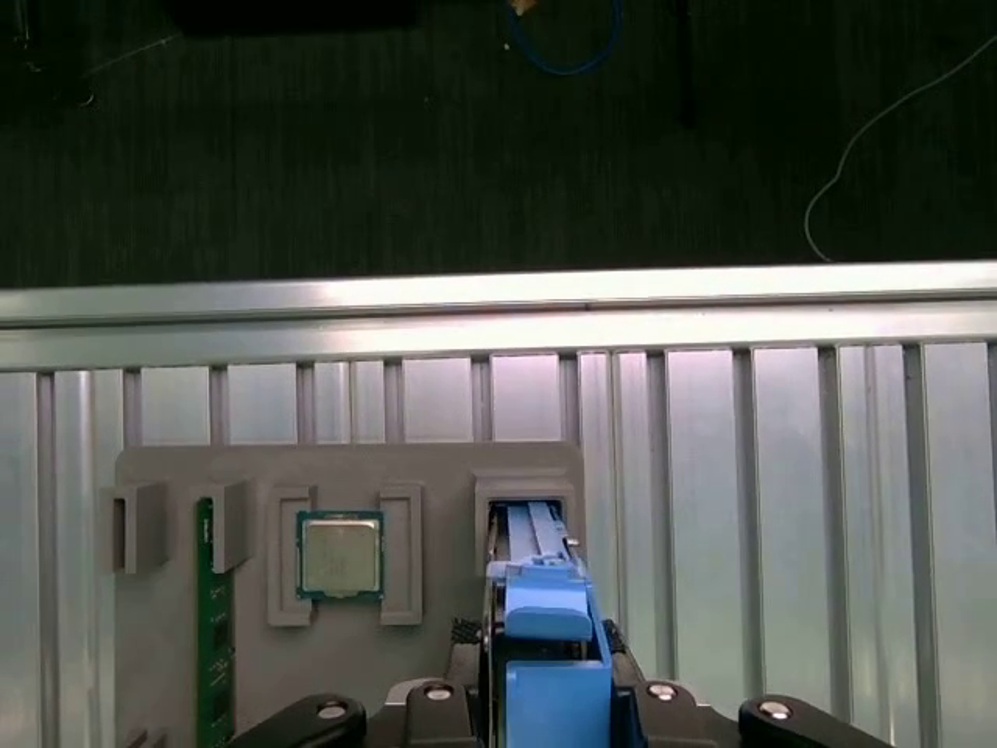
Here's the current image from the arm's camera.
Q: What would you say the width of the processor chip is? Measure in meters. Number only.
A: 0.036
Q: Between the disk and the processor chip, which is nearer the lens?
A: disk
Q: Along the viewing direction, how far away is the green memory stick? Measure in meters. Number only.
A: 0.247
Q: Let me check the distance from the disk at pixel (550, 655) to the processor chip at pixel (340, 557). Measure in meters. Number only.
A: 0.152
